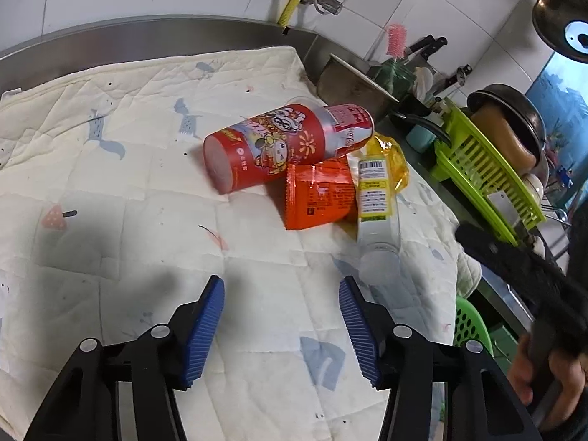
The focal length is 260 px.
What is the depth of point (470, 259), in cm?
40.3
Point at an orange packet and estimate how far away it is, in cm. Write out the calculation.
Pixel: (318, 197)
Endpoints: (311, 165), (323, 224)
Span in the image = √((323 − 311)² + (224 − 165)²) = 60 px
True span ≈ 6.0 cm
Distance = focal length × true span ÷ span in the image = 260 × 6.0 ÷ 60 = 26.0 cm
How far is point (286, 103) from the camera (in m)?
0.430
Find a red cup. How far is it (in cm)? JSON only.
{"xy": [263, 150], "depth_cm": 21.7}
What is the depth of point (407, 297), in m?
0.259
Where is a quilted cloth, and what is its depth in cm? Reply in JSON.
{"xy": [84, 180], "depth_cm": 17.7}
